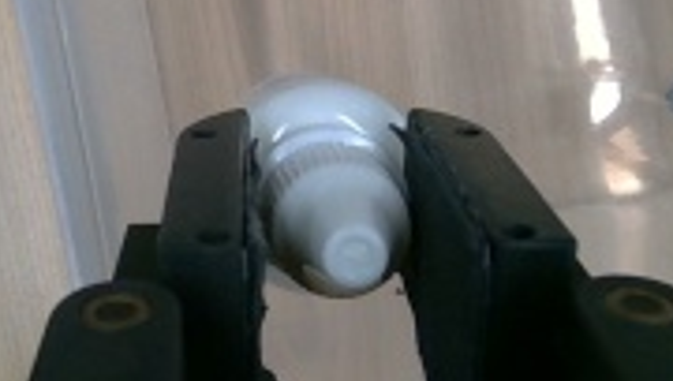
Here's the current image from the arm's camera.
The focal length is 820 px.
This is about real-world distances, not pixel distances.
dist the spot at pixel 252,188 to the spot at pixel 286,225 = 6 mm
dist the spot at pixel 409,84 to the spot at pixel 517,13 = 36 mm
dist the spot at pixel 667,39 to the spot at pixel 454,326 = 183 mm
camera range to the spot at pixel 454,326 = 82 mm
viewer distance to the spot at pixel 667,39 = 236 mm
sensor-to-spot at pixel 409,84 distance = 231 mm
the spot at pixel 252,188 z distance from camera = 93 mm
